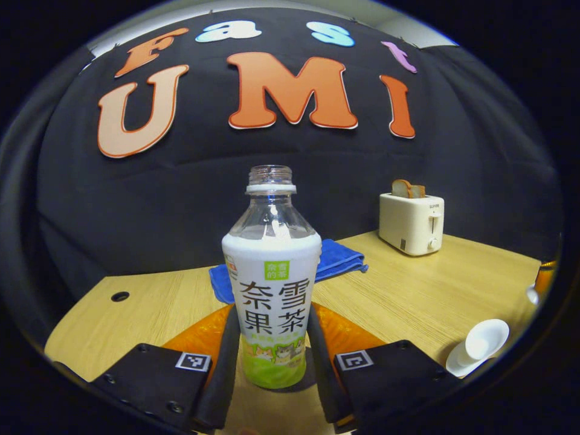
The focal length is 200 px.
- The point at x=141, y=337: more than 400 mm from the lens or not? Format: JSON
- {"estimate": false}
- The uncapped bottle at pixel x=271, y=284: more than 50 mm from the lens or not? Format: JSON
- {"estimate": true}
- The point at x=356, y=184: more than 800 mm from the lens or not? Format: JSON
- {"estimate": false}
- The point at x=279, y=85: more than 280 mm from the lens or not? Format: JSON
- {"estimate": true}
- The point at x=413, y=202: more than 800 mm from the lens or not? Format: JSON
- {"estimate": false}
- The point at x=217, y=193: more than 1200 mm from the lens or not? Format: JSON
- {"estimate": false}
